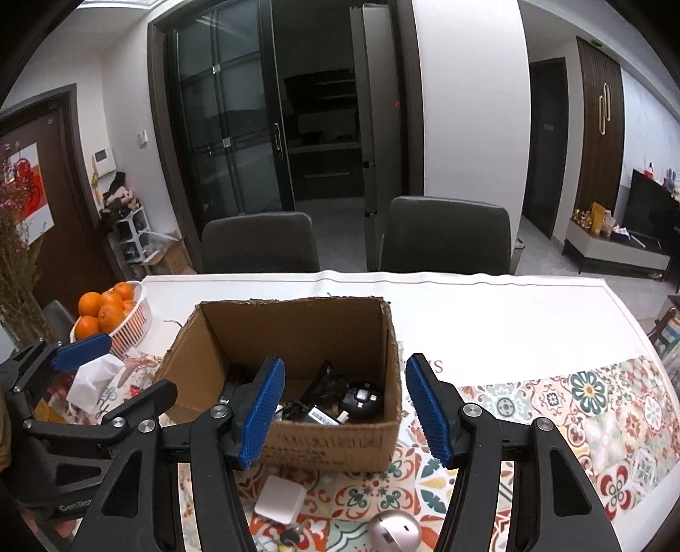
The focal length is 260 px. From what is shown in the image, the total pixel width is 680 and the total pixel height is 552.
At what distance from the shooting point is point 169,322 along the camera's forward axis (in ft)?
1.635

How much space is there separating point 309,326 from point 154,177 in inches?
68.65

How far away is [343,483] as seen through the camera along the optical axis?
0.793ft

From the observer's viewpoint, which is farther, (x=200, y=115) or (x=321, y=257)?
(x=321, y=257)

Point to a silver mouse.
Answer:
[392,533]

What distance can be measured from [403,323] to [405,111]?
1.170 meters

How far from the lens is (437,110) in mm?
940

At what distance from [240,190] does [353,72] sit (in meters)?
2.206

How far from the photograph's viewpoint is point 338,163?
286.4cm

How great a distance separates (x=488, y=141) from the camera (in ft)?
3.216

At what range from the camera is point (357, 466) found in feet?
0.732

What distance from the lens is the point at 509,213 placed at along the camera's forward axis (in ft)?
3.890

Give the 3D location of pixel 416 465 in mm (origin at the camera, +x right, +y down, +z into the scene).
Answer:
(85, 203, 251)

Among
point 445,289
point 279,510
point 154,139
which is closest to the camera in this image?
point 279,510

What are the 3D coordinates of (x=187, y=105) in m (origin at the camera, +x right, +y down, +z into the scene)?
(-0.951, -1.138, 1.071)

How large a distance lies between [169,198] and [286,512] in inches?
70.91

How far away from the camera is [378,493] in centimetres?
22.8
